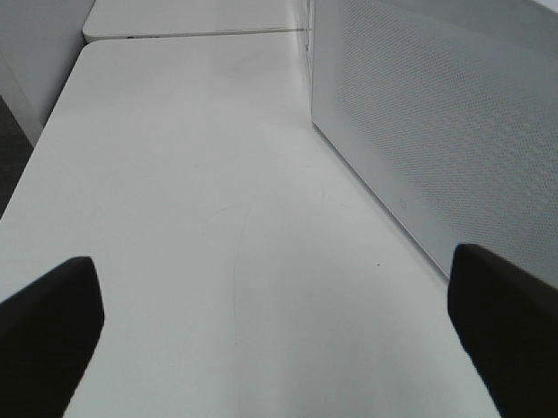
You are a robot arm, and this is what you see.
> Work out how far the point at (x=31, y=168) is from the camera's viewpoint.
Looks like 53 cm.
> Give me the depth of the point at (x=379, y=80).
I'd estimate 38 cm.
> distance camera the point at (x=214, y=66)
Roughly 64 cm.
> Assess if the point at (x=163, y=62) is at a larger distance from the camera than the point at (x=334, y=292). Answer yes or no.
Yes
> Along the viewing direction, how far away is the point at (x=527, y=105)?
Approximately 26 cm.
